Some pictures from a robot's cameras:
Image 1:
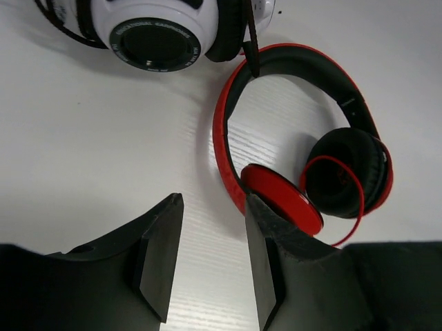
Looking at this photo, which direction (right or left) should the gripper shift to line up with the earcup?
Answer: right
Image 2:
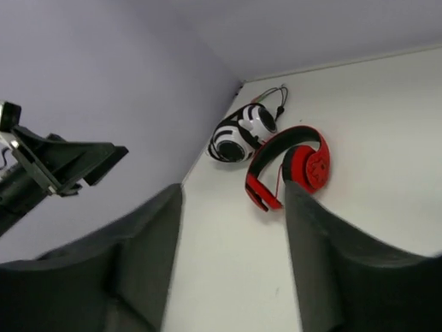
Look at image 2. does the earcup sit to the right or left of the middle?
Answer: right
